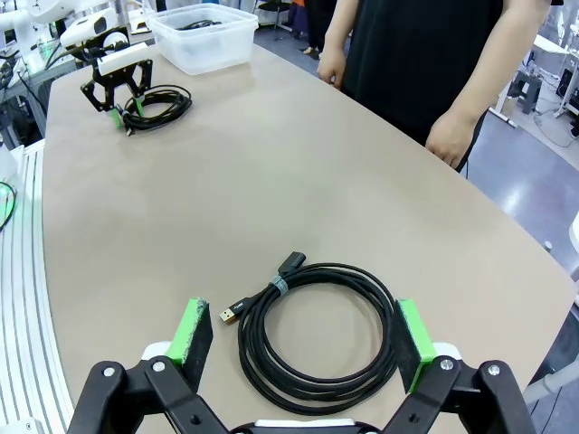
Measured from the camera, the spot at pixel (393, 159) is 49.2cm away.
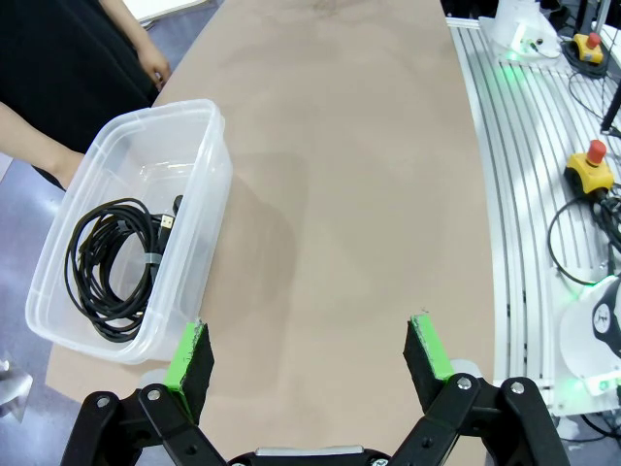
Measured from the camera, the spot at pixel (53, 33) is 46.1cm away.
